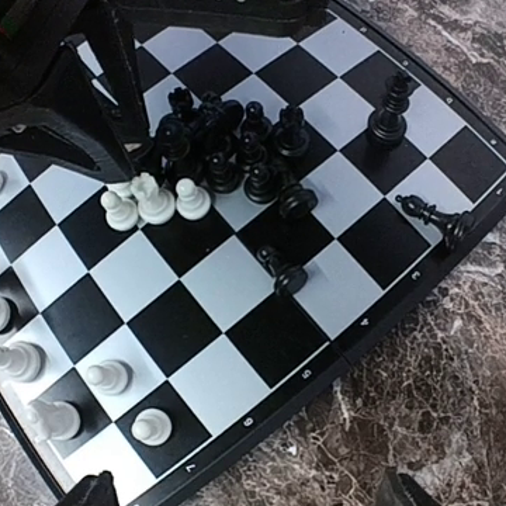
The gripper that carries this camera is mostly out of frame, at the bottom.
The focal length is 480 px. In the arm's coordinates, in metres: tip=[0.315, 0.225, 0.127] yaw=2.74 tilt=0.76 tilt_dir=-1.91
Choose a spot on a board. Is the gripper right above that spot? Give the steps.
Board: pixel (170, 298)
Where the gripper would land: (263, 451)
Gap right in the picture ≈ -0.040 m
Gap up in the picture ≈ 0.068 m
Picture right, in the arm's axes = (cos(yaw), sin(yaw)) = (cos(2.74), sin(2.74)) = (-0.920, 0.391)
Picture up, in the arm's axes = (-sin(yaw), cos(yaw)) = (-0.391, -0.920)
Move = gap right · picture right + gap up · picture up = -0.040 · (-0.920, 0.391) + 0.068 · (-0.391, -0.920) = (0.010, -0.078) m
Goal = tip + move = (0.315, 0.225) + (0.010, -0.078) = (0.325, 0.147) m
Distance to move = √(0.010² + (-0.078)²) = 0.079 m
Lined up (within 0.02 m)? 0.079 ≥ 0.02, so no
